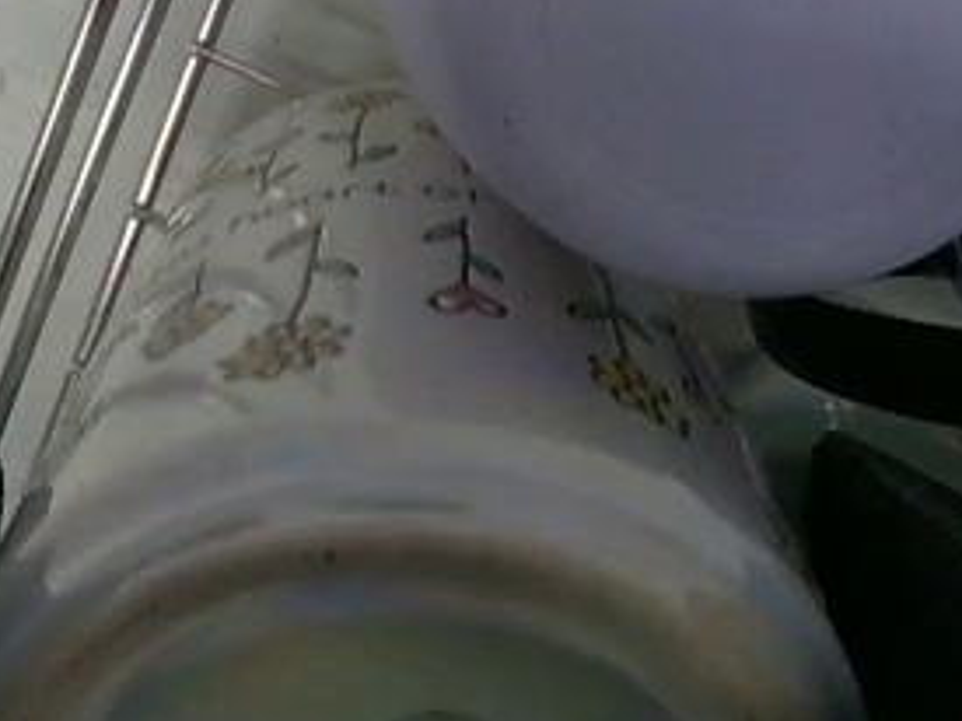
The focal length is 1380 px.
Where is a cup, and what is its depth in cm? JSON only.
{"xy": [400, 670], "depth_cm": 9.5}
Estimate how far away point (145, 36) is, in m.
0.237
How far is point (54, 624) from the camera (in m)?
0.094
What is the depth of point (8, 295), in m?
0.252
